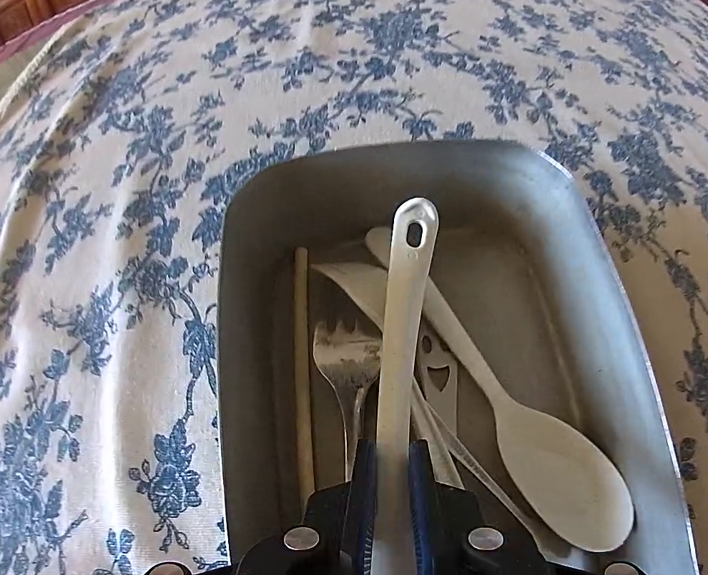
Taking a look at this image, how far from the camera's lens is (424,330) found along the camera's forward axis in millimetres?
168

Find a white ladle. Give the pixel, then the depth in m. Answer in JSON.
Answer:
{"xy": [405, 315], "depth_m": 0.120}

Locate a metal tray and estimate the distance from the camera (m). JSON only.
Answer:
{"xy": [622, 315], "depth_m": 0.115}

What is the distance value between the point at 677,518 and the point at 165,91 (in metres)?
0.371

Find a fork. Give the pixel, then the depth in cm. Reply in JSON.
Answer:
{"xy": [347, 358], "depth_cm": 15.2}

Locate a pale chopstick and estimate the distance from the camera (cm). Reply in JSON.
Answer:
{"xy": [302, 358], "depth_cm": 16.6}

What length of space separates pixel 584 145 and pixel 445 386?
0.574 feet

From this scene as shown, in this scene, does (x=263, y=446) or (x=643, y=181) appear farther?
(x=643, y=181)

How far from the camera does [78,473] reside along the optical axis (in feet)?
0.498

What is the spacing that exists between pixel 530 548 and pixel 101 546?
0.163 metres

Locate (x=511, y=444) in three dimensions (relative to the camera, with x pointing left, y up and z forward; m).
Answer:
(-0.054, -0.053, 0.137)

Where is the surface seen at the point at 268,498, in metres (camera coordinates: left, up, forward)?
(0.028, -0.065, 0.126)

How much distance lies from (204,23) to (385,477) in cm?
41.6

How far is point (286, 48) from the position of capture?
298 mm

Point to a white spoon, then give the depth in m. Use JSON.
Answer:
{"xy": [537, 451], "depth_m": 0.133}

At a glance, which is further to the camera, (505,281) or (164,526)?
(505,281)

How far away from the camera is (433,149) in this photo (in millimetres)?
155

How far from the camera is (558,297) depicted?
0.166 m

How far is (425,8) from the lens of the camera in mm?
328

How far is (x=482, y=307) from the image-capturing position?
175mm

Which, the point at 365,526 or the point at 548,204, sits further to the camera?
the point at 548,204

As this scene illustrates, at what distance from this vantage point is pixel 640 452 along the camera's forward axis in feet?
0.348
